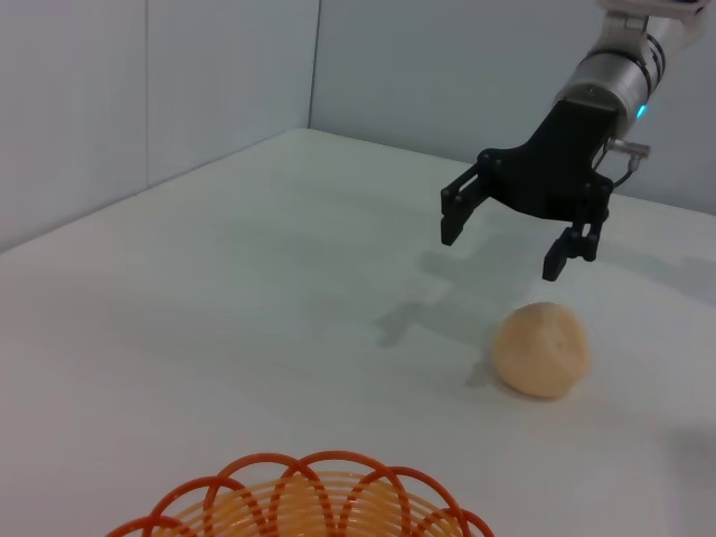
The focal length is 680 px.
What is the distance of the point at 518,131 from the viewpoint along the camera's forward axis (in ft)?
2.938

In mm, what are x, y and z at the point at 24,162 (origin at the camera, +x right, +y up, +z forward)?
(-243, 81, 512)

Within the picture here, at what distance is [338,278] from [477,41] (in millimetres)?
466

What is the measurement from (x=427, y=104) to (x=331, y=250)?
1.305ft

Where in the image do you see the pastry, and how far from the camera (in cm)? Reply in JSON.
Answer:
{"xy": [543, 350], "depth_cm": 43.4}

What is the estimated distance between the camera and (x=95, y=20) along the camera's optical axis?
21.19 inches

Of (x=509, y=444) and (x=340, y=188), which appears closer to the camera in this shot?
(x=509, y=444)

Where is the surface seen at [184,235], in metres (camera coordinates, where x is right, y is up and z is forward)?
(-0.144, 0.031, 0.591)

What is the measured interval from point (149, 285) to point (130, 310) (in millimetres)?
38

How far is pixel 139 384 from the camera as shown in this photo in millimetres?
398

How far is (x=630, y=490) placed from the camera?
37.5 centimetres

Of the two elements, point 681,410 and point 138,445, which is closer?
point 138,445

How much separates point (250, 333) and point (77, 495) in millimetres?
168

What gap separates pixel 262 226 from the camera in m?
0.634

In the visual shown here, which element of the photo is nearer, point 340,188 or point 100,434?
point 100,434

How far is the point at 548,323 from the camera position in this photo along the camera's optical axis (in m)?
0.443

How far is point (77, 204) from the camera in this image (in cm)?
58.2

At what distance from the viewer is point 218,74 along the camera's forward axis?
28.80 inches
